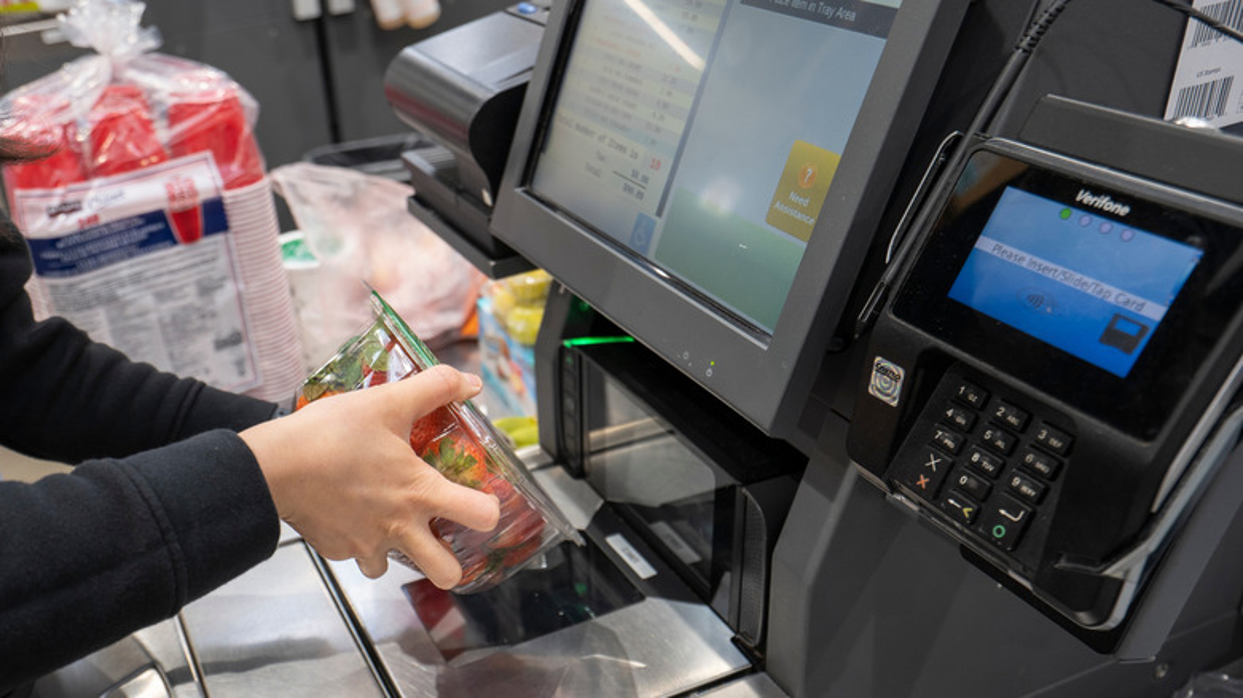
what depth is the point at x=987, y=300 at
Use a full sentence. The estimated depth of the point at x=987, y=300 from the camera is 63.5 cm.
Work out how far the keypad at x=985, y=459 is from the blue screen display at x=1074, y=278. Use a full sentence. The direct distance between the keypad at x=985, y=459 and the blue screen display at x=1074, y=278 works out to 8.7 cm.
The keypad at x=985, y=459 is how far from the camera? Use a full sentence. The range from the camera to the keypad at x=985, y=459 is 61.8 cm.
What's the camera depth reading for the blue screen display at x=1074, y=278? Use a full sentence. The camera sees the blue screen display at x=1074, y=278 at a depth of 61.1 cm.
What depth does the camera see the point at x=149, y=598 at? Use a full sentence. The distance from the camera to the point at x=149, y=598 comes out to 68.1 cm.
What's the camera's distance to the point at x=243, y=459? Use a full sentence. Measured from the camera, the point at x=243, y=459 is 70.5 cm away.
